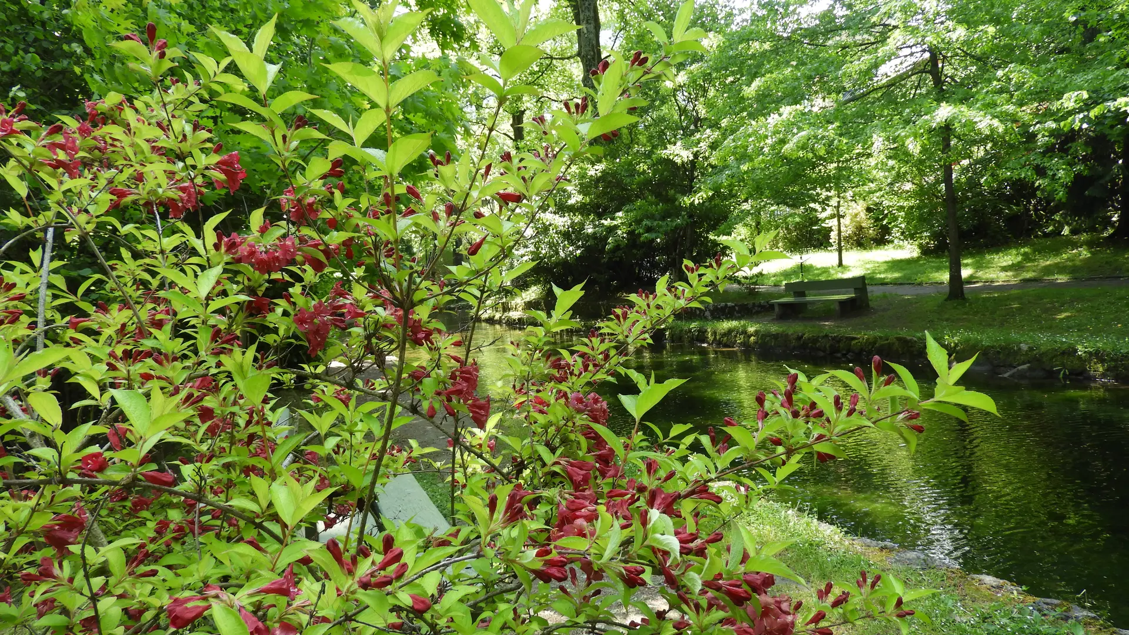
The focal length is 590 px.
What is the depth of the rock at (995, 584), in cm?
370.1
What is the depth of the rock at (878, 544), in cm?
438.7
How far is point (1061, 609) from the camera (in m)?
3.340
